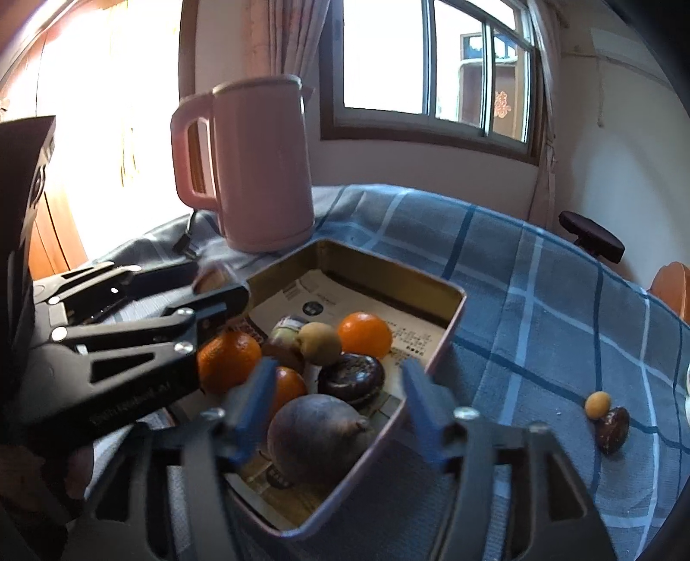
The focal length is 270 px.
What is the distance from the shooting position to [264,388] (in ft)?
0.301

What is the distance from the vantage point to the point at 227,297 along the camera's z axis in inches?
5.26

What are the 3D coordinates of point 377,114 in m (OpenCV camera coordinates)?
(0.194, -0.858, 1.030)

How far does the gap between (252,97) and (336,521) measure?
383 millimetres

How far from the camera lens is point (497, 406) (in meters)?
0.155

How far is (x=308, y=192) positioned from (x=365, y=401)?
0.960ft

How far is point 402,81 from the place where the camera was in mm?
995

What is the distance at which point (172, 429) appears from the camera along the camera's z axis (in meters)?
0.066

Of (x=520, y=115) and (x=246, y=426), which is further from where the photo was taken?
(x=520, y=115)

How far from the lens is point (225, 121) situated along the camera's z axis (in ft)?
0.805

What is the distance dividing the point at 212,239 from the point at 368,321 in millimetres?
308

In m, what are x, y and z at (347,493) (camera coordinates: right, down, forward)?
(0.004, 0.084, 0.089)

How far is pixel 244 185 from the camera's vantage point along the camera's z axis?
0.964ft

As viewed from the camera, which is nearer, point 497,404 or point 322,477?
point 322,477

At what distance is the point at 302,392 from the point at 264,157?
26.8 cm

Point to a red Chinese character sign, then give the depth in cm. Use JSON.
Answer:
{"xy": [500, 105], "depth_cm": 126.2}

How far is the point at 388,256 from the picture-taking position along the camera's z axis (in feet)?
1.041
